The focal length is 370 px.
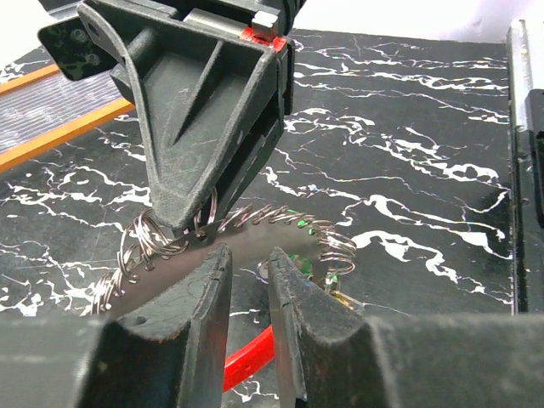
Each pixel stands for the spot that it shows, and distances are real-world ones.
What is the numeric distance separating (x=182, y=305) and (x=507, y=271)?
263mm

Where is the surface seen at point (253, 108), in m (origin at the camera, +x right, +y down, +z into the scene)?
(-0.007, -0.038, 0.148)

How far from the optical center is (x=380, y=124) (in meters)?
0.393

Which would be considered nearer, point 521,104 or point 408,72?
point 521,104

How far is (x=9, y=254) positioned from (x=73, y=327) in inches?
13.32

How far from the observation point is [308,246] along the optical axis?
17.4 centimetres

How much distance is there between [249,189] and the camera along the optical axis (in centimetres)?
33.7

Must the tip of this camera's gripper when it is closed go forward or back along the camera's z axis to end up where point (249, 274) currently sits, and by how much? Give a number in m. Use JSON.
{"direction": "forward", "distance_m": 0.125}

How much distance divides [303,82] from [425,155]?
185mm

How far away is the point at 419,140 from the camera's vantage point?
0.371m

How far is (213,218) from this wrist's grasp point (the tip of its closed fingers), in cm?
2.2

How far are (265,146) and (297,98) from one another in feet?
0.907

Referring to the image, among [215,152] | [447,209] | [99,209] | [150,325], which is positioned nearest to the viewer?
[150,325]

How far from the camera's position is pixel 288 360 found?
0.079 m

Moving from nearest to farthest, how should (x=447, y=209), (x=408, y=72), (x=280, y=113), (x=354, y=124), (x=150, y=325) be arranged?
(x=150, y=325)
(x=280, y=113)
(x=447, y=209)
(x=354, y=124)
(x=408, y=72)

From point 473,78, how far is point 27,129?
1.744ft

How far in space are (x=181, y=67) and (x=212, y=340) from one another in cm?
12.4

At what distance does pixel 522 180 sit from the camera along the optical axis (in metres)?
0.326

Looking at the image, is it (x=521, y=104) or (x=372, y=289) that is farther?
(x=521, y=104)

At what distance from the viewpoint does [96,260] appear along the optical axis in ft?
0.950

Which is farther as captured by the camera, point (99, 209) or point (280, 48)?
point (99, 209)

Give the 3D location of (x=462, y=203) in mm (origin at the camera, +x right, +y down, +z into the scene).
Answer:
(159, 0, 312)

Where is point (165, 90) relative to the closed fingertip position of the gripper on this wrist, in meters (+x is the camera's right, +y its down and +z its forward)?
(-0.038, -0.069, 0.011)

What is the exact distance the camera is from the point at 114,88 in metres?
0.471

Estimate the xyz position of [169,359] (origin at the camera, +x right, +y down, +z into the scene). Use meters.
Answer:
(-0.014, 0.021, 0.048)

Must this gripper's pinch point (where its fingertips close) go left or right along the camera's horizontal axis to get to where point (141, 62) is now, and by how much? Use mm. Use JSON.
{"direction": "left", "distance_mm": 48}

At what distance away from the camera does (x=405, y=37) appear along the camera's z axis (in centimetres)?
53.5
